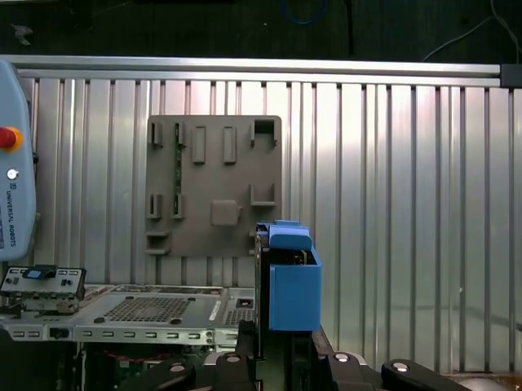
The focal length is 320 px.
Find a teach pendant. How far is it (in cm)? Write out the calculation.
Position in the image: (15, 162)
Edge pixels: (17, 77), (17, 259)
Size in the image = 259 - 77 = 182 px
Actual size ~ 26.3 cm
Distance from the camera = focal length * actual size / size in the image = 320 * 26.3 / 182 = 46.2 cm
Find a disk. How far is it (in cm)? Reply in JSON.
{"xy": [289, 281], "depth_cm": 12.0}
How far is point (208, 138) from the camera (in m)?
0.494
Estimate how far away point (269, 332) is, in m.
0.126
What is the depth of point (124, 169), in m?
0.500
